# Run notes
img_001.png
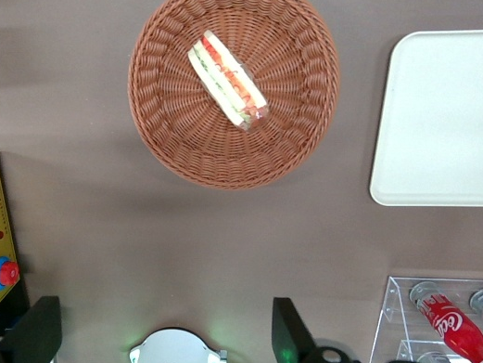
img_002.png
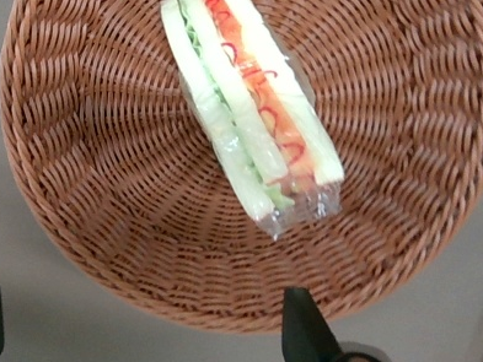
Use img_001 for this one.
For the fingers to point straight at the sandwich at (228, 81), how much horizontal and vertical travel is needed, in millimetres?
55 right and 135 up

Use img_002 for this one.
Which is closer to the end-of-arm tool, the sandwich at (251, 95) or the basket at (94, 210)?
sandwich

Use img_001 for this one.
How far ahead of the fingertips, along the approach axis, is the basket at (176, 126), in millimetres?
425

